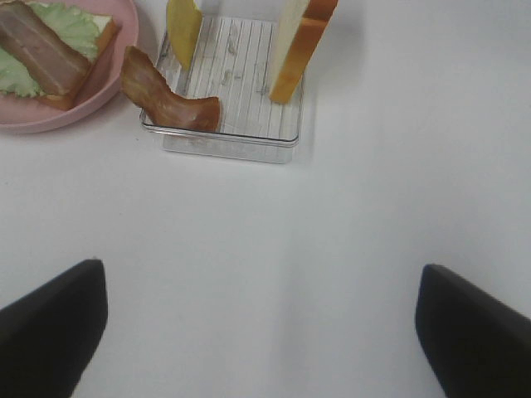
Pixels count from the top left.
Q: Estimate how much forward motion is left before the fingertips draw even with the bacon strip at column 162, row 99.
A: About 25.5 cm.
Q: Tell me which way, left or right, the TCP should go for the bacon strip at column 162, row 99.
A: Left, I think.
